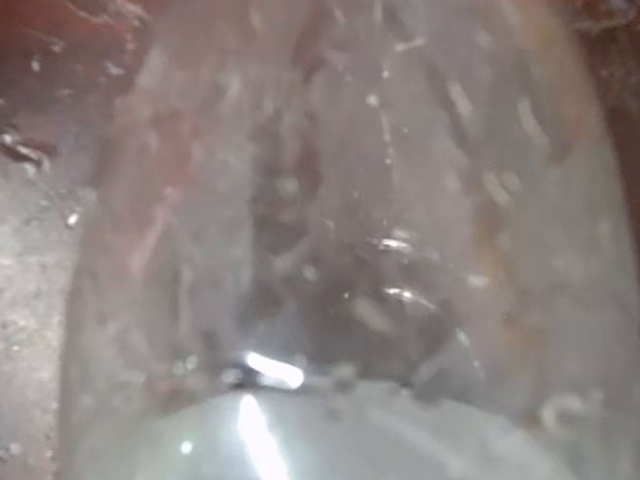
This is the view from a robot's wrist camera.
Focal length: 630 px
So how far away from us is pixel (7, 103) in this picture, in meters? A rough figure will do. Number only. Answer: 0.10
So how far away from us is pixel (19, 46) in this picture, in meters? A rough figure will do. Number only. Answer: 0.09
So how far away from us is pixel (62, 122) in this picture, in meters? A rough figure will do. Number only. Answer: 0.10
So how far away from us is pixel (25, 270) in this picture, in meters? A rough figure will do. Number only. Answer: 0.10
